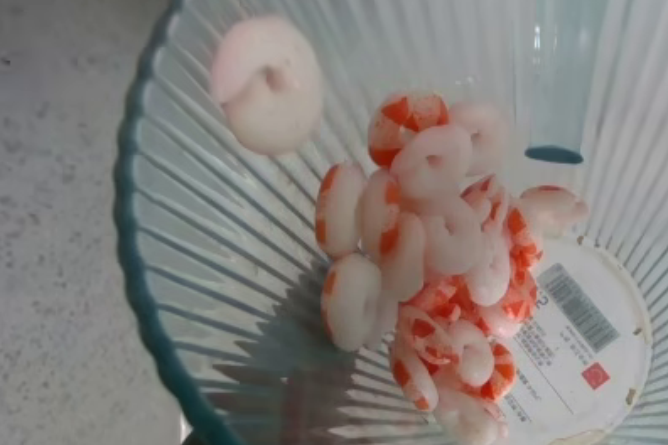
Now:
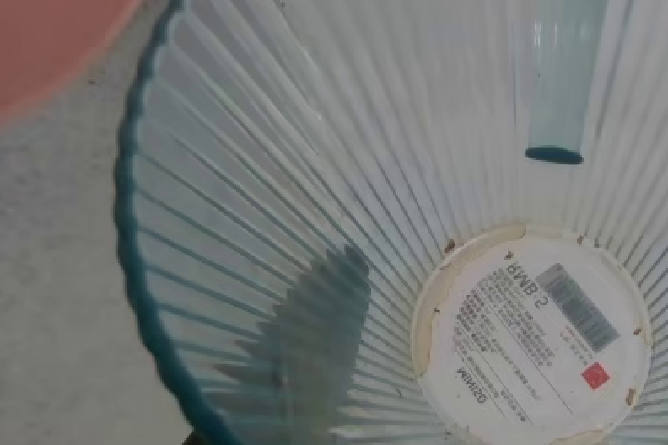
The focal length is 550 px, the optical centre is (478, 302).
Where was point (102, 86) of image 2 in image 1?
[17, 69]
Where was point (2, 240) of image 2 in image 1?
out of view
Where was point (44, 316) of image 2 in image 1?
out of view
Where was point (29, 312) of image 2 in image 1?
out of view
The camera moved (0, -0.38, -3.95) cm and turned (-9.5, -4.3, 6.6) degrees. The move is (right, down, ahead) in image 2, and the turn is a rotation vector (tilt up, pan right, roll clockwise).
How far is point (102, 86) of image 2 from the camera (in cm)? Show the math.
Same point in image 1: (17, 69)
Lens distortion: too large to triangulate
Depth ≈ 22.6 cm
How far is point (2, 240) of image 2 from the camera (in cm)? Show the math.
Same point in image 1: out of view, so can't triangulate
Depth ≈ 21.1 cm
